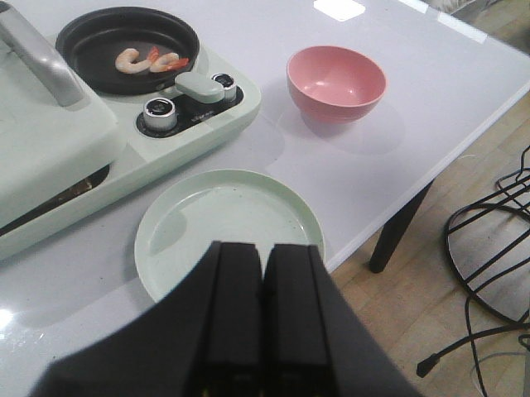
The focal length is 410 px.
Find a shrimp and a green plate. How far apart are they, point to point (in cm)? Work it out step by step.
Shrimp: at (170, 61), depth ~ 49.7 cm
Green plate: at (238, 206), depth ~ 44.7 cm
Difference in the image plane ~ 19.4 cm
Depth difference = 49.7 - 44.7 = 5.0 cm
Straight-line distance = sqrt(difference in the image plane**2 + depth difference**2) = sqrt(19.4**2 + 5.0**2) = 20.0 cm
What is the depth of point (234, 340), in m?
0.076
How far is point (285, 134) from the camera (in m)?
0.539
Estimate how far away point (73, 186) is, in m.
0.362
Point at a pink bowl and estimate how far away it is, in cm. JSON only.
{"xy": [337, 84], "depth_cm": 59.5}
